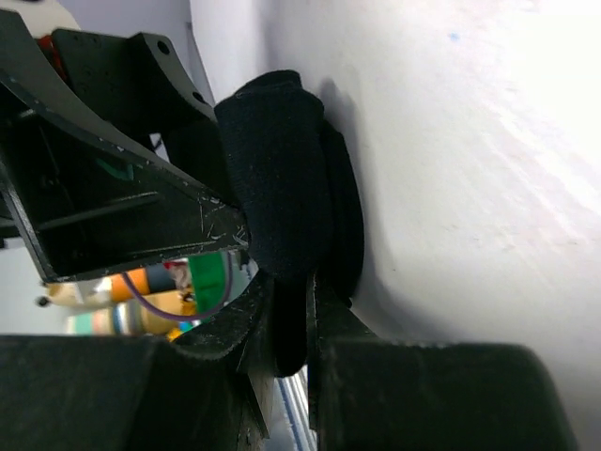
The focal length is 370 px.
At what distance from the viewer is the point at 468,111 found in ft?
0.239

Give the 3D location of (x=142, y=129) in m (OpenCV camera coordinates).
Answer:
(-0.084, -0.048, 0.187)

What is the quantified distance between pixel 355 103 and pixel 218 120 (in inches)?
1.75

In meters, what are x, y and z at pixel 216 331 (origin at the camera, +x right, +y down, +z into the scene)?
(-0.019, 0.023, 0.078)

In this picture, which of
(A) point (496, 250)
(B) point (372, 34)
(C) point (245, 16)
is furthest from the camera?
(C) point (245, 16)

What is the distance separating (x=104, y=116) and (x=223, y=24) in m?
0.164

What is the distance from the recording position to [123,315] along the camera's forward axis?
198.8 centimetres

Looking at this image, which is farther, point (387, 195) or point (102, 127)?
point (102, 127)

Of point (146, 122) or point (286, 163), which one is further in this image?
point (146, 122)

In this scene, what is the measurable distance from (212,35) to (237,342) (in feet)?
1.156

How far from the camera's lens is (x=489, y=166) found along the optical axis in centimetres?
7.0

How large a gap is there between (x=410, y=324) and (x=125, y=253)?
0.112 meters

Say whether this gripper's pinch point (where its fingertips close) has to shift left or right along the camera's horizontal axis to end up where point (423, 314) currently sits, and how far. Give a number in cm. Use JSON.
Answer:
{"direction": "right", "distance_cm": 3.7}

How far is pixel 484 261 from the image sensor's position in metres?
0.077

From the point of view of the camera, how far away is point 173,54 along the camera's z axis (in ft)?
0.645

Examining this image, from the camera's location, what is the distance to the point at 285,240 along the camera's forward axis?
11.6cm

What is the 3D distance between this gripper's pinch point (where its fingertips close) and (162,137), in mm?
105

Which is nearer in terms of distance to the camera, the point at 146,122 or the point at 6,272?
the point at 146,122

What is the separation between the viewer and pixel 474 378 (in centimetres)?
3.1

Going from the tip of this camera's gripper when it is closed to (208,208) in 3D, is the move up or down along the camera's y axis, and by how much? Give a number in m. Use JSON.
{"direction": "up", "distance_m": 0.024}

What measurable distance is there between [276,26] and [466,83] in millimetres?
127

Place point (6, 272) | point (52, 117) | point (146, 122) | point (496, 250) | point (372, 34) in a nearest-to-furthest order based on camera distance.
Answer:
point (496, 250)
point (372, 34)
point (52, 117)
point (146, 122)
point (6, 272)

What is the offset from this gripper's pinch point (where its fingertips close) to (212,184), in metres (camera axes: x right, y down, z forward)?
(-0.044, -0.038, 0.040)

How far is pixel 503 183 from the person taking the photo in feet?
0.223

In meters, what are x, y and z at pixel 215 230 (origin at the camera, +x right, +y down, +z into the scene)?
(-0.032, 0.002, 0.130)

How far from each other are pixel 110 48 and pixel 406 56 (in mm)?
155

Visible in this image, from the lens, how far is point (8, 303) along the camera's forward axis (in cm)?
190.9
